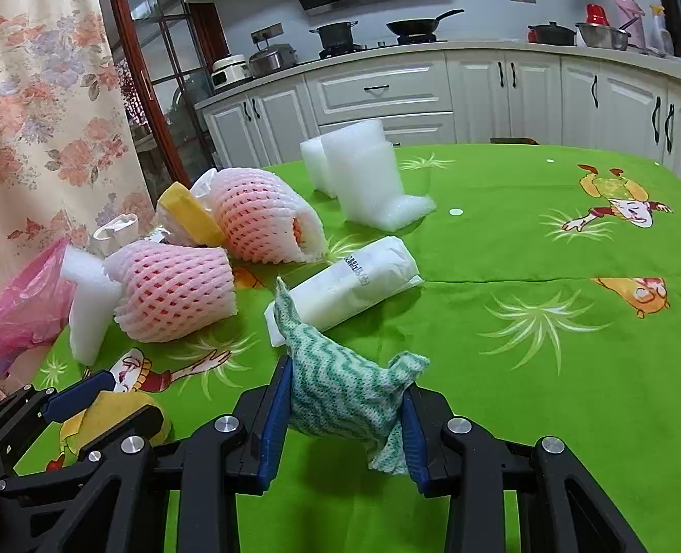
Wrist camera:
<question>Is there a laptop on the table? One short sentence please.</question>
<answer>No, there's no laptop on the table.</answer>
<question>Find the depth of the white plastic-wrapped packet at (355, 277). I need it in centimeters.</question>
<answer>17.7 centimeters.</answer>
<question>Less than 5.3 centimeters between the lens and the point at (443, 515)? (yes/no)</question>
<answer>No.</answer>
<question>More than 400 centimeters between the camera and the point at (213, 122)? (yes/no)</question>
<answer>No.</answer>
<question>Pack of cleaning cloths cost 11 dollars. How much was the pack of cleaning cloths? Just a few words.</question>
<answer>11 dollars</answer>
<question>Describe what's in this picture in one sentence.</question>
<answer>Black gripper jaws with blue pads hold a green and white patterned cloth over a table with a bright green cartoon-print cover, with foam netting and packaging scattered on it and a kitchen counter behind.</answer>
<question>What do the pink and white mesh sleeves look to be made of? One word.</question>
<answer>Foam</answer>
